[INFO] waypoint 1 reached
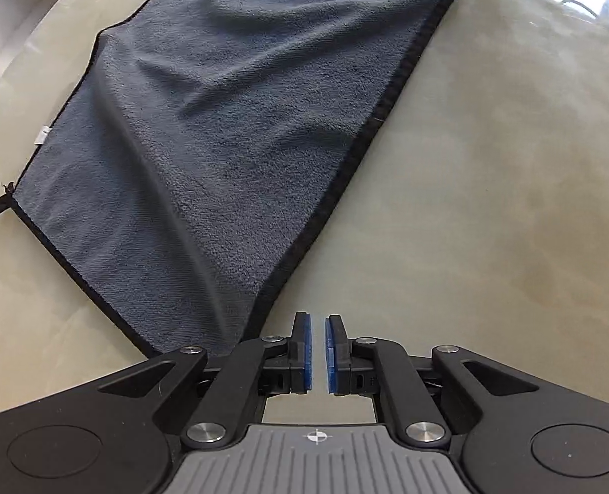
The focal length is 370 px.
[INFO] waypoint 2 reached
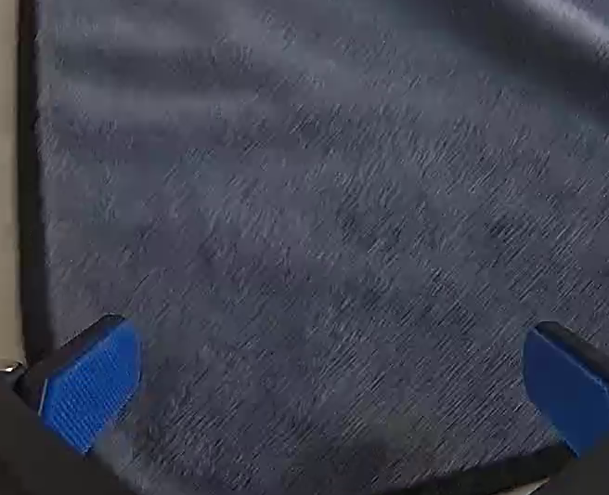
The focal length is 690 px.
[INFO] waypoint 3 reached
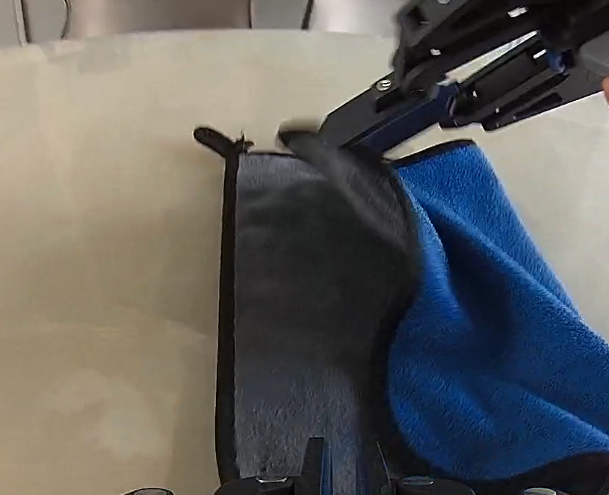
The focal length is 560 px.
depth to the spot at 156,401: 0.28 m
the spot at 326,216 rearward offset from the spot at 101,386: 0.09 m
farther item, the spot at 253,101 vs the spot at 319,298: the spot at 253,101
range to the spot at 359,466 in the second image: 0.16 m
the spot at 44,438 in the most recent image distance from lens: 0.26 m
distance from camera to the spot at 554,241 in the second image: 0.18 m
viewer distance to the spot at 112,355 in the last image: 0.30 m
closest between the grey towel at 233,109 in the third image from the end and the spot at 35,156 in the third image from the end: the grey towel at 233,109 in the third image from the end
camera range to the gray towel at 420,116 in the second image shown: 0.20 m
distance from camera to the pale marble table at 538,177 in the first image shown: 0.16 m
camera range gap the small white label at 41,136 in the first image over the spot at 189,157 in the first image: 0.06 m
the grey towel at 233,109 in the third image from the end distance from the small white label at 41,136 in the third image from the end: 0.21 m
